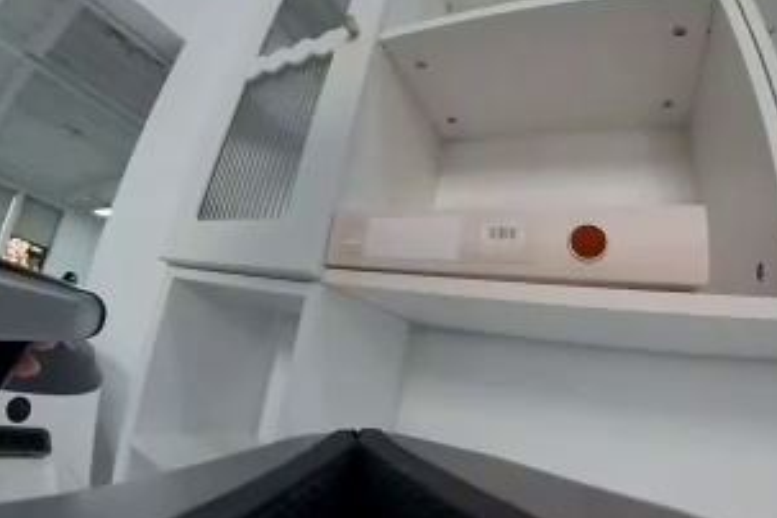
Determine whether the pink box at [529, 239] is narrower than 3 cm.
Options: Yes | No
No
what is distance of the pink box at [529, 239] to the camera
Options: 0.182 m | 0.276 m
0.276 m
